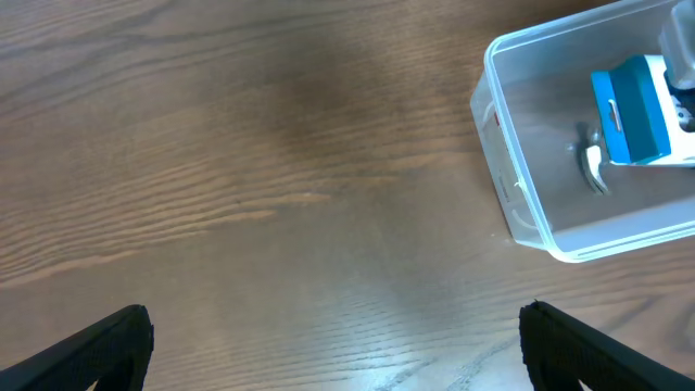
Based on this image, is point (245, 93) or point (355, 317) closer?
point (355, 317)

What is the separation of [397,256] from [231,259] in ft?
0.577

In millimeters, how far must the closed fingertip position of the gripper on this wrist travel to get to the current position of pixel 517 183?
239

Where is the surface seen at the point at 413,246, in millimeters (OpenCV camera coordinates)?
(66, 51, 364)

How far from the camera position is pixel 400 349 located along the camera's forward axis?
352 mm

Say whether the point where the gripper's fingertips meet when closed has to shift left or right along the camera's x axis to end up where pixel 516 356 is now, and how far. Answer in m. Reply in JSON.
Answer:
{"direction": "right", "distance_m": 0.043}

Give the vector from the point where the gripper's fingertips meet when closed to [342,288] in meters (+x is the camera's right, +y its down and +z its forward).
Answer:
(-0.006, 0.061, 0.268)

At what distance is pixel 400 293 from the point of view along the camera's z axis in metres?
0.359

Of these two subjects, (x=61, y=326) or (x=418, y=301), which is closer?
(x=418, y=301)

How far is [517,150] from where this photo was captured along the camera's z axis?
0.277 metres

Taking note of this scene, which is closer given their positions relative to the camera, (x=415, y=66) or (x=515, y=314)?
(x=515, y=314)

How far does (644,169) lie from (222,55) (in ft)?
1.548

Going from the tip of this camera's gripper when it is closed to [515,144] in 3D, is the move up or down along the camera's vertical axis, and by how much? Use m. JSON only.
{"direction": "up", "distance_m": 0.074}

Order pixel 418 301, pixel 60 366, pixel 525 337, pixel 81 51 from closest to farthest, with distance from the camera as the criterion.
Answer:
pixel 60 366
pixel 525 337
pixel 418 301
pixel 81 51

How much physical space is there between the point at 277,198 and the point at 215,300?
0.126 metres

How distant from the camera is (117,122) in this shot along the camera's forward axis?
1.330ft

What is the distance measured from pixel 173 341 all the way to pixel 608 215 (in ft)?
1.537

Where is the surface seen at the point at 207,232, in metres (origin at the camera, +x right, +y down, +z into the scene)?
(-0.153, 0.040, 0.381)

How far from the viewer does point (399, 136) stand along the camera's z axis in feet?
1.244

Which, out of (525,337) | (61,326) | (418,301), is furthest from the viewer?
(61,326)

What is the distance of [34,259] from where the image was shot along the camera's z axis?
392 mm

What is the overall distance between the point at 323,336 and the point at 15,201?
38.6cm

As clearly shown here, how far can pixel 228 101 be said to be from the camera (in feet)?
1.307

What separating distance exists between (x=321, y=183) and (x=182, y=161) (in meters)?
0.160

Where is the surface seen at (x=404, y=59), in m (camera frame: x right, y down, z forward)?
(0.061, -0.152, 0.389)

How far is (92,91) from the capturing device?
413mm

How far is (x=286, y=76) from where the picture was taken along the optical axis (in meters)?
0.397
